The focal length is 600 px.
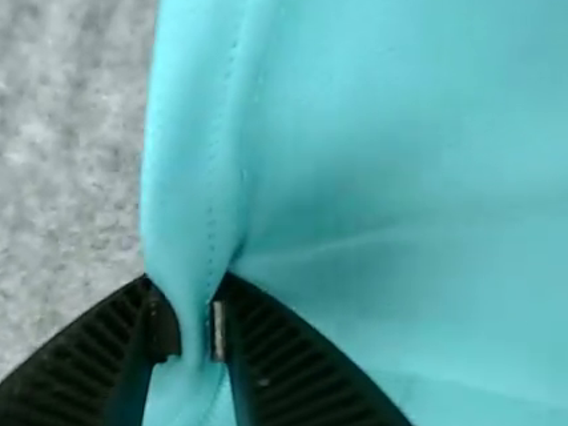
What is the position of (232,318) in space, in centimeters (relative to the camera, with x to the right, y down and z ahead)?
(-0.9, 1.9, 11.0)

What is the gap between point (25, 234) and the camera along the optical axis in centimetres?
11.9

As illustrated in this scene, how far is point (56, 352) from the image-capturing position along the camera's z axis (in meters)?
0.10

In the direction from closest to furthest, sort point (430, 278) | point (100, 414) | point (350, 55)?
point (100, 414) → point (350, 55) → point (430, 278)

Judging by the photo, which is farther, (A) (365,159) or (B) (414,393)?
(B) (414,393)

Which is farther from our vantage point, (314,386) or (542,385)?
(542,385)

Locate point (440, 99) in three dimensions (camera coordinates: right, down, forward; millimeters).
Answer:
(28, -20, 112)

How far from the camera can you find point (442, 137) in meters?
0.12

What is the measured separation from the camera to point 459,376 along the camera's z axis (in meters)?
0.14

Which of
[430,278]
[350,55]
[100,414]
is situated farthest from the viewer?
[430,278]

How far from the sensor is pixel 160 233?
0.12 m

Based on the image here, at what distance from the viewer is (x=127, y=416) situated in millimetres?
94

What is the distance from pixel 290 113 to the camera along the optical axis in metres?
0.11

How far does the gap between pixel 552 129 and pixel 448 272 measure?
34 mm

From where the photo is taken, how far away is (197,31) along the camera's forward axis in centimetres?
10.1

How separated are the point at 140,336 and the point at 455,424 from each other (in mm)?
78

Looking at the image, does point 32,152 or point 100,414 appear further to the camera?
point 32,152

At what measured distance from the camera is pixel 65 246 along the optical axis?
0.12m

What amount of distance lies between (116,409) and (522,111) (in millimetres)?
86

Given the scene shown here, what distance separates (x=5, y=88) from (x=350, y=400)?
7.9 centimetres

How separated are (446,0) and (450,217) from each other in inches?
1.66

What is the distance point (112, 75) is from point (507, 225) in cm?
8.2

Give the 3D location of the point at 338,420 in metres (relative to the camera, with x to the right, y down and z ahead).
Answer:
(0.007, 0.029, 0.087)
